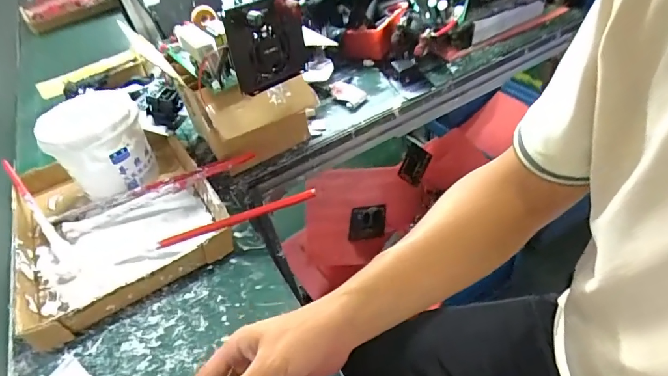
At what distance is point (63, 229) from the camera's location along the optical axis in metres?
0.575

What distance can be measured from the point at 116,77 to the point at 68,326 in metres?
0.550

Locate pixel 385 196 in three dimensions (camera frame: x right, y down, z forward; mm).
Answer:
(142, 24, 1168)

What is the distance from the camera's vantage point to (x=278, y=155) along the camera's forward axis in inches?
25.31

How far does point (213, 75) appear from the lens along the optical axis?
55.5cm

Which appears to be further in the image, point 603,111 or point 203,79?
point 203,79

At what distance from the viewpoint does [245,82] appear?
47.4 centimetres

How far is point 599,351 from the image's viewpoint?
363mm

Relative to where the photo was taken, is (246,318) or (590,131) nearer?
(590,131)

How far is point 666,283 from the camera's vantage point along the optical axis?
0.275m

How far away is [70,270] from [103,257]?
0.039 metres

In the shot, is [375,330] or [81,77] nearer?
[375,330]

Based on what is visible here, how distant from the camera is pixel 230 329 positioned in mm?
436

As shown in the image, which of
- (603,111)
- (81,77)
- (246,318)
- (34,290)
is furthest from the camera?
(81,77)

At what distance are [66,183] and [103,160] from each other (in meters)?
0.134

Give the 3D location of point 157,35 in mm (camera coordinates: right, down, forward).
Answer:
(-459, -397, 1096)

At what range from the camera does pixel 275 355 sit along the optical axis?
0.314m

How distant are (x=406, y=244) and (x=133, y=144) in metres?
0.424

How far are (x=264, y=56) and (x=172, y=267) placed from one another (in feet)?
0.851

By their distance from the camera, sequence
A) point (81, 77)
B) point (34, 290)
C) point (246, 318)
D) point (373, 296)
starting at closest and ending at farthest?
point (373, 296)
point (246, 318)
point (34, 290)
point (81, 77)

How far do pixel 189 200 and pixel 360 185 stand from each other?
0.604m

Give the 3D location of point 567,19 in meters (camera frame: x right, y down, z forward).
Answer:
(0.423, -0.305, 0.764)

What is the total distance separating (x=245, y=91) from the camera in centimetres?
48.1
